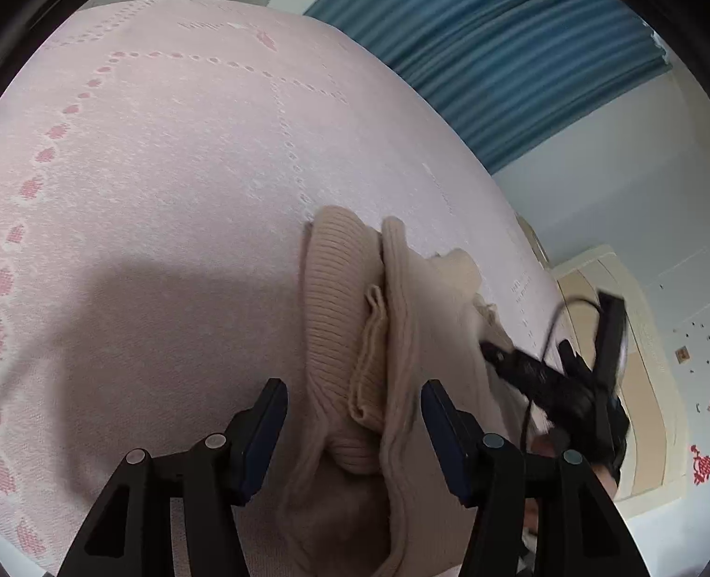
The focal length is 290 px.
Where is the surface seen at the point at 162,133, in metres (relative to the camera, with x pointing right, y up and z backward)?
(-0.118, 0.099, -0.129)

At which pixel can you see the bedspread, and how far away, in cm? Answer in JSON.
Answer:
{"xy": [171, 173], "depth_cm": 12.6}

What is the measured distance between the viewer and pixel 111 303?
84 millimetres

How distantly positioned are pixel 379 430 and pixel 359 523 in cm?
5.0

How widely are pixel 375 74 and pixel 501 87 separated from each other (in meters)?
1.42

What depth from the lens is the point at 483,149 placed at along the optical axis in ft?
5.99

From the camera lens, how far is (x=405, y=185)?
0.34 metres

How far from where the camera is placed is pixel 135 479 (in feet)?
0.15

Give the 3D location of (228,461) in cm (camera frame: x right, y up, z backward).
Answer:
(-3.5, -4.7, -6.4)

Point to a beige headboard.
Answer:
(640,361)

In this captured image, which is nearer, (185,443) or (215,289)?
(185,443)

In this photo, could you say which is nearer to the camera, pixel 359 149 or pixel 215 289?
pixel 215 289

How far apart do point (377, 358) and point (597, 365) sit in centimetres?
18.3

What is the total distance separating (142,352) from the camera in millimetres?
87

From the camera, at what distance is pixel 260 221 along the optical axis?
158mm

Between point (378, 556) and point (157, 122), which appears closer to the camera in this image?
point (378, 556)

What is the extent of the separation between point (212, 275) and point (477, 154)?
224.0 centimetres

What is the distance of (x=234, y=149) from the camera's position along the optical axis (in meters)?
0.17

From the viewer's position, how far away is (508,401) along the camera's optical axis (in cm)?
26.4
